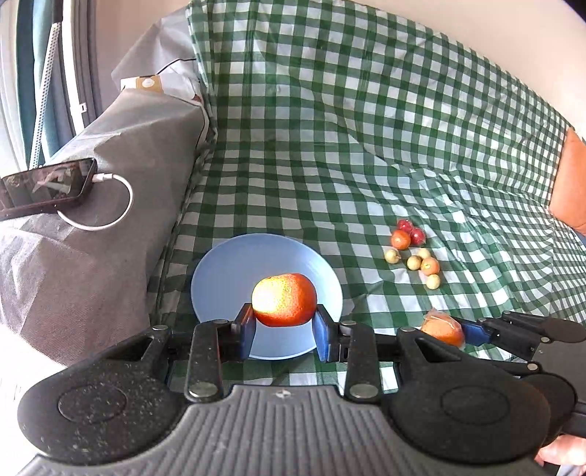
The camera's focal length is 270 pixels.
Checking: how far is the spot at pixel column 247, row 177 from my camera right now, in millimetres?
Depth: 546 mm.
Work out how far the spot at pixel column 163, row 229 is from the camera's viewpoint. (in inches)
Around 13.0 in.
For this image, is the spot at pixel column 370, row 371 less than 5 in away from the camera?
Yes.
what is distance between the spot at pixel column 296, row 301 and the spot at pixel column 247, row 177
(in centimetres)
Somewhere around 45.6 cm.
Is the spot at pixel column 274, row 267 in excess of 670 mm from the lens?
No.
